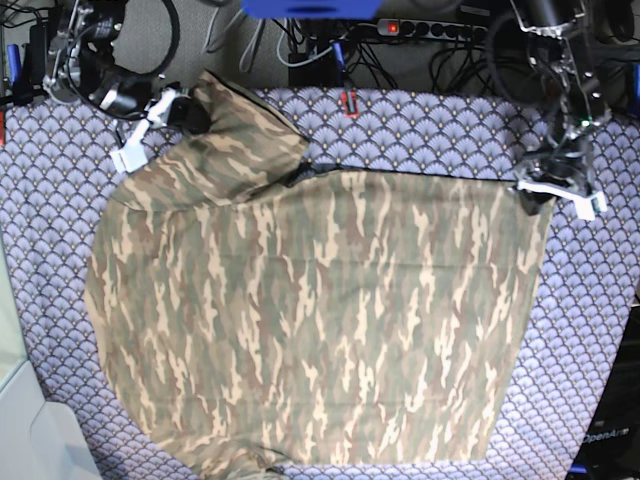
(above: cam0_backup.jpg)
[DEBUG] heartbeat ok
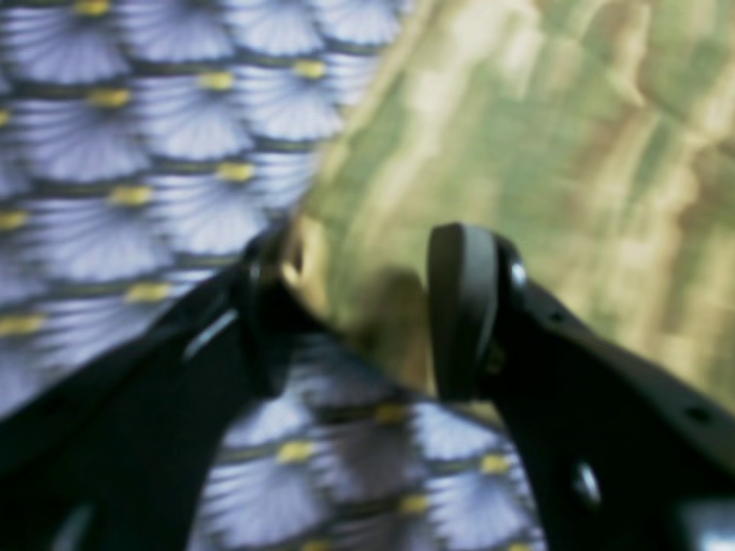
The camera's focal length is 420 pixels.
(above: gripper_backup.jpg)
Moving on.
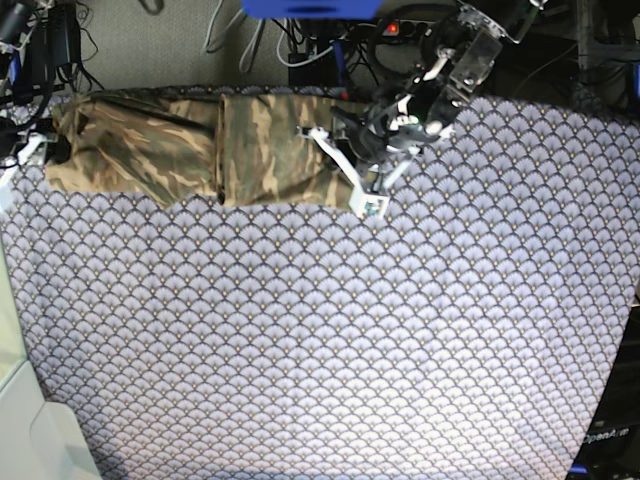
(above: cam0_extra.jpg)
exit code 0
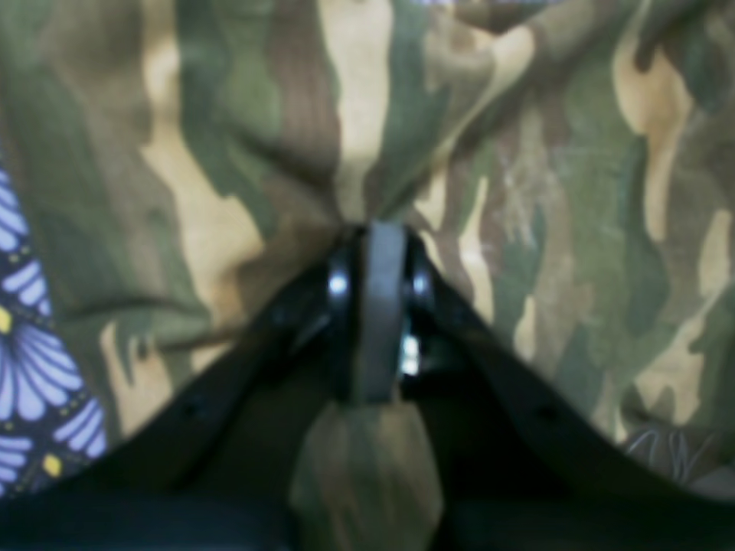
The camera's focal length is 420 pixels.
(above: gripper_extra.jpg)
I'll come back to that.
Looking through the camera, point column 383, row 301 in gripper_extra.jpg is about 98 millimetres away.
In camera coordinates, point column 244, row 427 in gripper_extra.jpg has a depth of 66 millimetres.
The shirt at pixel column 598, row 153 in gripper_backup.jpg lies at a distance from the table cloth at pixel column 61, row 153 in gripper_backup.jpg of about 157 millimetres.
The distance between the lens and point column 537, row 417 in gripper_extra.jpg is 63 millimetres.
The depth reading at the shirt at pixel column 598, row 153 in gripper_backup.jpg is 140 millimetres.
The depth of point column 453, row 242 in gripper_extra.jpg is 121 millimetres.
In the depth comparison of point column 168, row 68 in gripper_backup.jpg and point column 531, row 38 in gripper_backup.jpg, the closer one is point column 168, row 68 in gripper_backup.jpg.
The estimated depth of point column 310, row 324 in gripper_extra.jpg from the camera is 88 millimetres.
